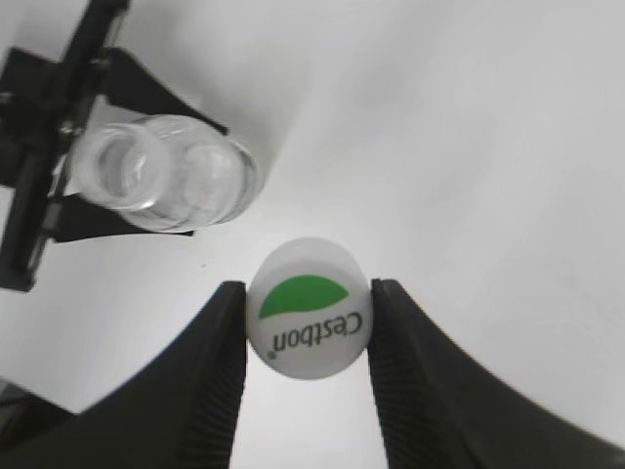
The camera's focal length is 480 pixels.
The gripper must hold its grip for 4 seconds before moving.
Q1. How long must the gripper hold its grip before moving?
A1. 4 seconds

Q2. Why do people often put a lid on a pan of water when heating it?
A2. The lid keeps heat in, so the water boils faster.

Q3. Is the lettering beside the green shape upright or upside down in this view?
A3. Upside down

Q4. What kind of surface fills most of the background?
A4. A plain white surface

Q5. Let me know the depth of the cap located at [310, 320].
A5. 11.3 centimetres

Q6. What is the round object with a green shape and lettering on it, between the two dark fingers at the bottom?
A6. A bottle cap

